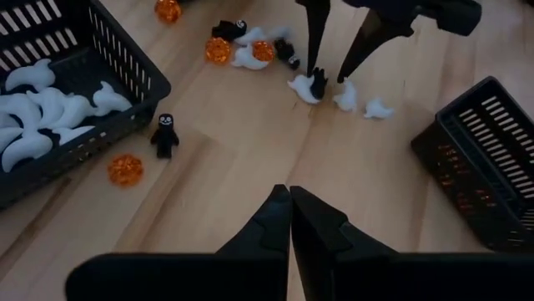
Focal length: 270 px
[request] Suppose the image is mirrored top-to-bottom; is the orange ball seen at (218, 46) then positioned higher in it than the stray white ghost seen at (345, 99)?
[reply] no
[request] If a bug swapped left and right in a detector, which object would it wrongly call the right one, the stray white ghost or the orange ball?
[reply] the orange ball
[request] Asked which side of the orange ball the stray white ghost is on, which answer would be the truth, left or right?
[reply] right
